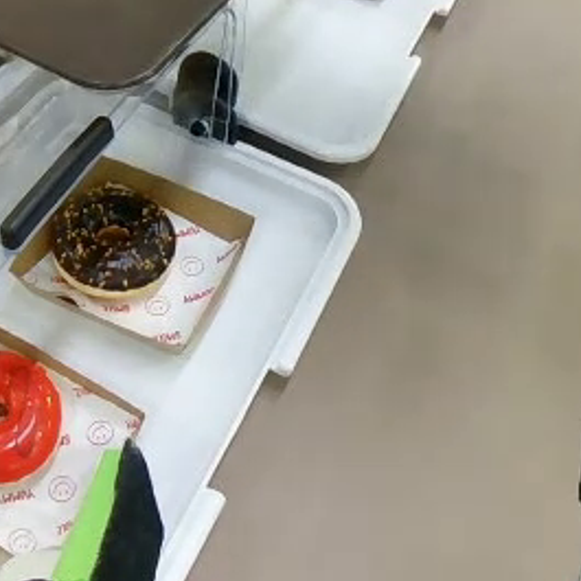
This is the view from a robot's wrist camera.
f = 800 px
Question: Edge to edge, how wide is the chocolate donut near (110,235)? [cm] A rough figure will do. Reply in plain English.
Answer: A gripper closing on the chocolate donut near (110,235) needs an opening of about 9 centimetres.

